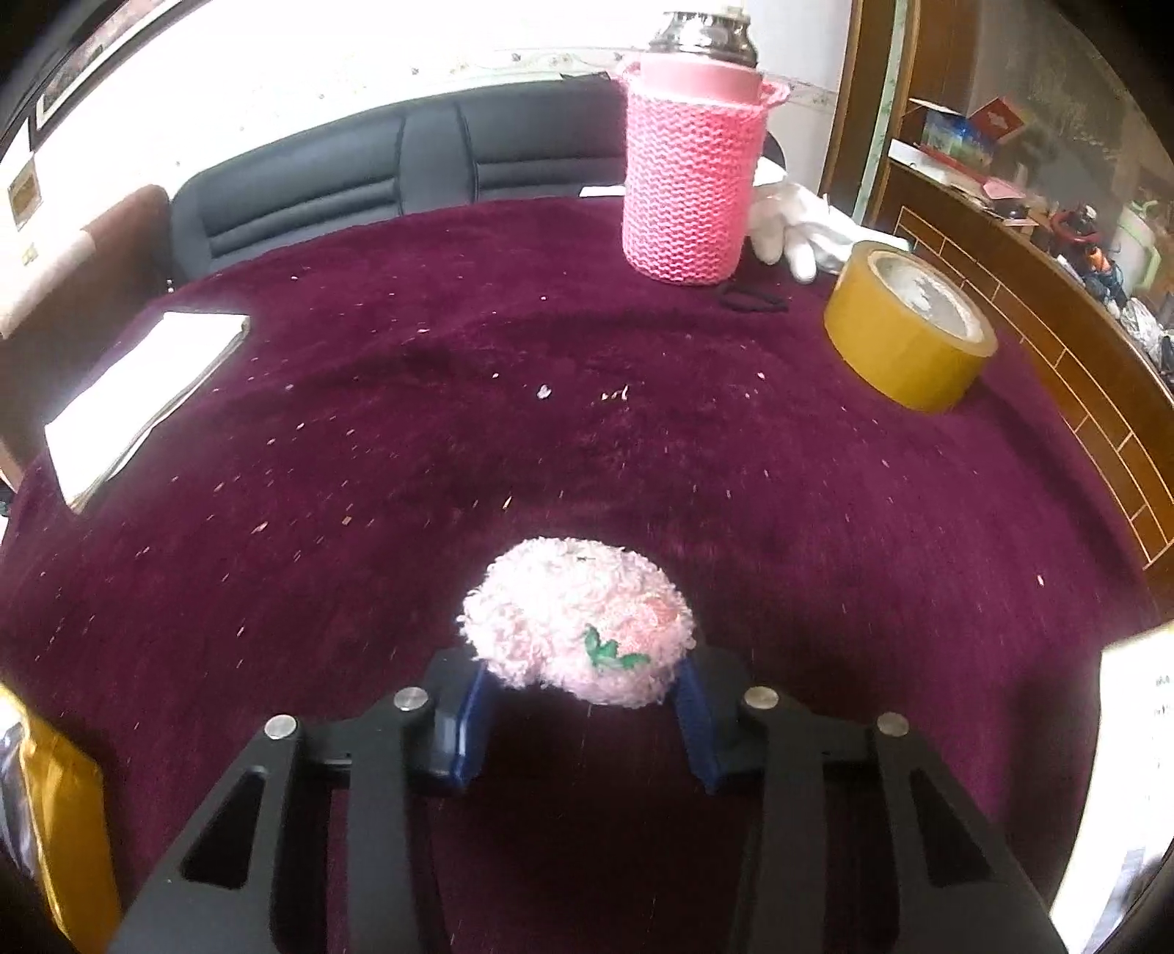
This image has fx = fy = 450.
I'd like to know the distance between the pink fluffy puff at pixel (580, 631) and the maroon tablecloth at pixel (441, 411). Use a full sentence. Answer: The actual distance between the pink fluffy puff and the maroon tablecloth is close to 12.3 centimeters.
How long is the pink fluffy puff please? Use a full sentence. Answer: At full length, the pink fluffy puff measures close to 5.5 centimeters.
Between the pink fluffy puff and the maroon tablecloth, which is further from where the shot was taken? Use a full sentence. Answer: Between the pink fluffy puff and the maroon tablecloth, the one that lies farther from the camera is the maroon tablecloth.
